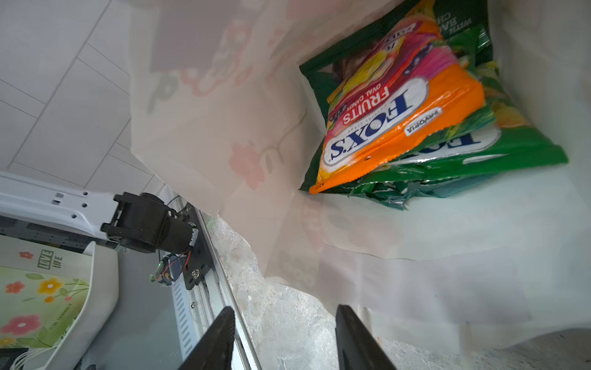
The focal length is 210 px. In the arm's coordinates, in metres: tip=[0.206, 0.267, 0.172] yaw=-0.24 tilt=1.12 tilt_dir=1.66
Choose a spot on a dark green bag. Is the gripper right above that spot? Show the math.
Dark green bag: pixel (319, 76)
Where the gripper would land: (372, 325)
Gap right in the picture ≈ 0.015 m (measured in the arm's xy plane; from this camera angle, the point appears left of the landing spot)
Gap up in the picture ≈ 0.267 m
Picture right, in the arm's axes = (cos(yaw), sin(yaw)) = (cos(-0.24), sin(-0.24)) = (0.971, -0.238)
Picture up, in the arm's axes = (-sin(yaw), cos(yaw)) = (0.238, 0.971)
Move = gap right · picture right + gap up · picture up = 0.015 · (0.971, -0.238) + 0.267 · (0.238, 0.971) = (0.078, 0.256) m
Target = tip + move = (0.206, 0.267) + (0.078, 0.256) = (0.284, 0.523) m
Distance to move = √(0.078² + 0.256²) = 0.268 m
Lined up (within 0.02 m)? 0.268 ≥ 0.02, so no
